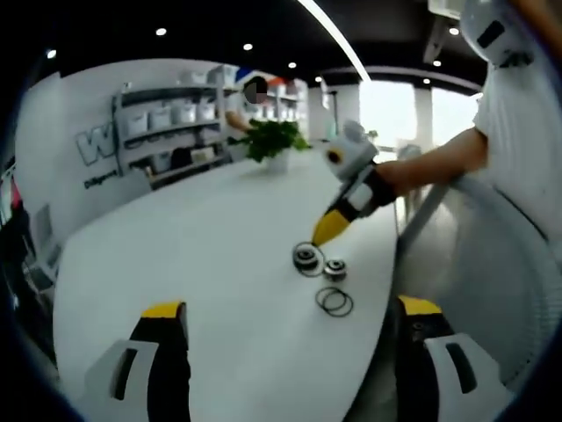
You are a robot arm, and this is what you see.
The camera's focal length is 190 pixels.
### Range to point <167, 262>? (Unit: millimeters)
332mm.

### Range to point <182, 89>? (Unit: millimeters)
1659mm.

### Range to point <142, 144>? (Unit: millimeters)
1817mm.

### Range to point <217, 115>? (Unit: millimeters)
2334mm.

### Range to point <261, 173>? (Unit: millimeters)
978mm.

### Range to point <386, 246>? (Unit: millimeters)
341mm.

